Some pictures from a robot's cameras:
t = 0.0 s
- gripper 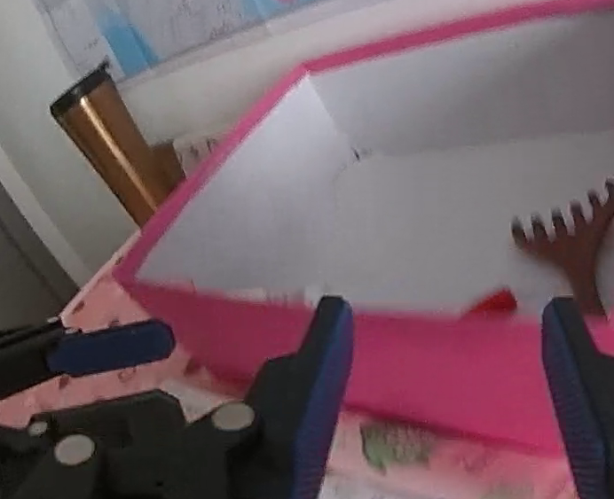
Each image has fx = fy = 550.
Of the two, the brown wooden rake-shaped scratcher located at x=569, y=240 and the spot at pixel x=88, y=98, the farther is the spot at pixel x=88, y=98.
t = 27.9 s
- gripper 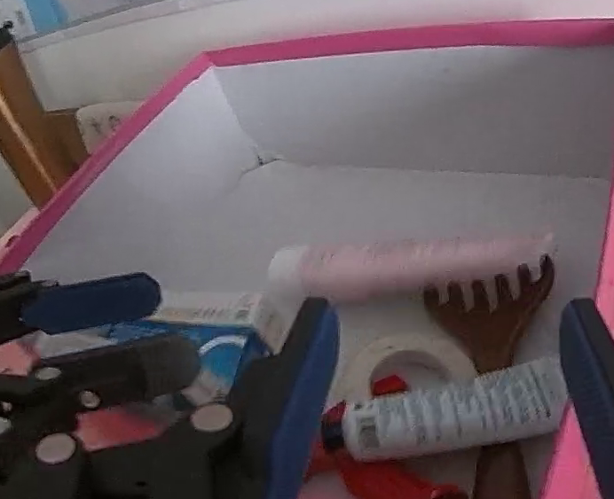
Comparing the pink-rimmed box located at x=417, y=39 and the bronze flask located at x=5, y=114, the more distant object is the bronze flask.
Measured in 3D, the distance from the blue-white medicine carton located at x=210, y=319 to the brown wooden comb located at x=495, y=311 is 14.9 centimeters.
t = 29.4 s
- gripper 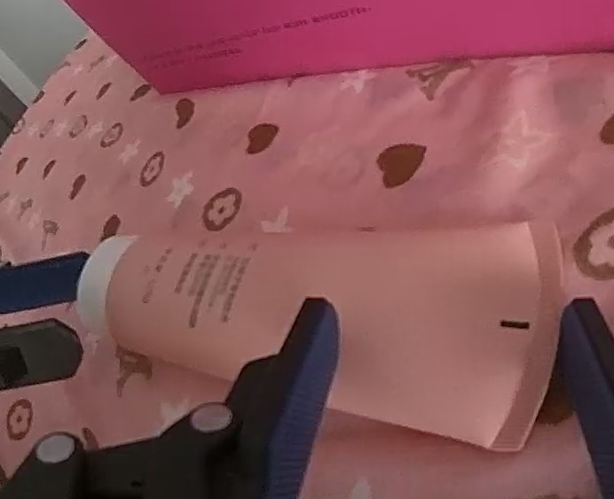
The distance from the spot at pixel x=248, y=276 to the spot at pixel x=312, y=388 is 6.2 centimeters.
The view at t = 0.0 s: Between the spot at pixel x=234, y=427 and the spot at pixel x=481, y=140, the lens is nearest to the spot at pixel x=234, y=427.
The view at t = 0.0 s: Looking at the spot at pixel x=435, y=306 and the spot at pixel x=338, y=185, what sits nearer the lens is the spot at pixel x=435, y=306.
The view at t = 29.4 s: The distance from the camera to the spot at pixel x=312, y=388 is 10.4 centimeters.
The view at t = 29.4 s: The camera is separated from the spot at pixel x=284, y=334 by 14.7 centimeters.
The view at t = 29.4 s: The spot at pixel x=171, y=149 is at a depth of 28.4 centimeters.
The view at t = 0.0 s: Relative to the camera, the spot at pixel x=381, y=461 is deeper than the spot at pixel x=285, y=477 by 15.0 centimeters.
